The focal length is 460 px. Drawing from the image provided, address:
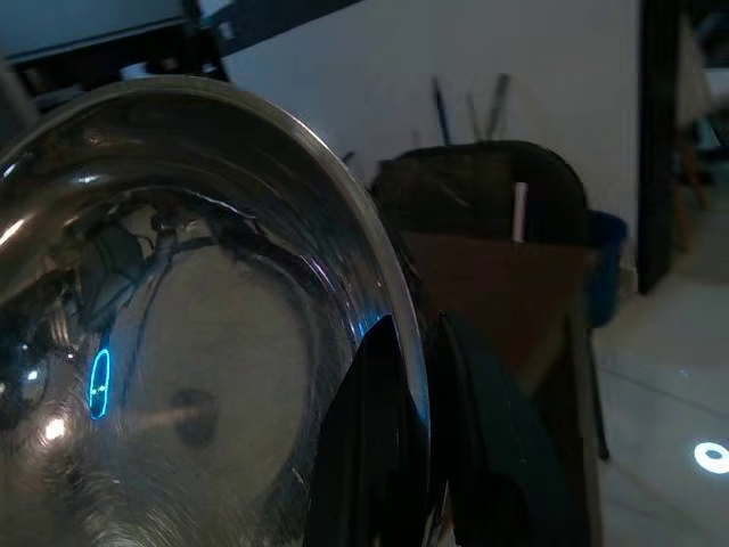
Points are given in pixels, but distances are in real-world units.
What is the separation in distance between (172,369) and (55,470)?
0.174 ft

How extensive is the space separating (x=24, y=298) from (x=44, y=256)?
0.050ft

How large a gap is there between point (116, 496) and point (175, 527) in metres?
0.024

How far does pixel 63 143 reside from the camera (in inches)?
5.05

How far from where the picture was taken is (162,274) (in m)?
0.147

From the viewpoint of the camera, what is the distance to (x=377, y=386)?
0.254ft

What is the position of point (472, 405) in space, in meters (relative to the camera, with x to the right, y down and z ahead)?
(0.018, 0.022, 0.074)

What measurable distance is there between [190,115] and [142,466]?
103 millimetres

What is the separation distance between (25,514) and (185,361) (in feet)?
0.251

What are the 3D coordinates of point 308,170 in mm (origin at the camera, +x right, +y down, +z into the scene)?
(-12, -21, 102)

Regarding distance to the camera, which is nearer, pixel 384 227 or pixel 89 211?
pixel 384 227

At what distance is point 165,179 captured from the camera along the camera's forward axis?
139mm

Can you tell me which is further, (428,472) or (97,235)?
(97,235)

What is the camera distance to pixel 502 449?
0.225 ft

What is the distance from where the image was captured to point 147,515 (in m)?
0.133

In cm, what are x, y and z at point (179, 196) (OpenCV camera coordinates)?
(-5.6, -2.2, 14.1)

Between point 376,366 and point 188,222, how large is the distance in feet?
0.295

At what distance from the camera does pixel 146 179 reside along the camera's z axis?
0.460ft

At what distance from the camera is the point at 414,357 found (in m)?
0.081

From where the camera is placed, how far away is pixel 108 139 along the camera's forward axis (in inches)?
5.06

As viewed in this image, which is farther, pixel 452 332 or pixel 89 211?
pixel 89 211
